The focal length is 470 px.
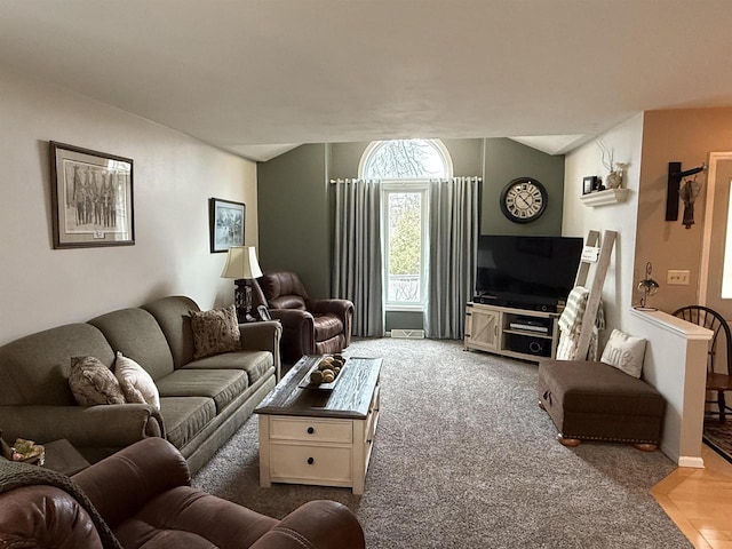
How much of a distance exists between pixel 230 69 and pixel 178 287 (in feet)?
7.99

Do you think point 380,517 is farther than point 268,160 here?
No

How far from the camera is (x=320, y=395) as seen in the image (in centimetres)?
288

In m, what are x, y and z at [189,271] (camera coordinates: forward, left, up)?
(4.63, 1.74, 0.03)

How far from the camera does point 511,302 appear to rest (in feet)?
18.2

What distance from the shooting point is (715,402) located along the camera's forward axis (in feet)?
12.1

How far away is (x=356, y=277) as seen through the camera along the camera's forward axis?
641 centimetres

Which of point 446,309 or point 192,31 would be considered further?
point 446,309

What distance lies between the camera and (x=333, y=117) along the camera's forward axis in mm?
3729

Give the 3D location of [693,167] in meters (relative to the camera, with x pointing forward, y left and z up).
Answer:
(3.49, -2.44, 0.80)

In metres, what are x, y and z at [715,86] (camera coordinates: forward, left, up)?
(2.93, -2.19, 1.18)

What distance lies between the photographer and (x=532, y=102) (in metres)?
3.29

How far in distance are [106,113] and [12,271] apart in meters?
1.38

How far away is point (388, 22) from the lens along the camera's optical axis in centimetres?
203

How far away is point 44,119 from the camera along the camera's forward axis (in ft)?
9.28

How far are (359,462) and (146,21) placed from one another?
242 cm

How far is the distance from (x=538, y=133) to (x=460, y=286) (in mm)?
2459

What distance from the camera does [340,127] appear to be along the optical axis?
409cm

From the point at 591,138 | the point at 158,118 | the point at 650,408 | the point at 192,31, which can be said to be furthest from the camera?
the point at 591,138

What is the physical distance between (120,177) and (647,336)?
4.09 m

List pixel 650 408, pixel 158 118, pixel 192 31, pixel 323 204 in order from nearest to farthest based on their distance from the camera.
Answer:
pixel 192 31
pixel 650 408
pixel 158 118
pixel 323 204

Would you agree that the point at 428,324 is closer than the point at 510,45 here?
No

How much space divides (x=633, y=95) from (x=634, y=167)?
0.74 meters
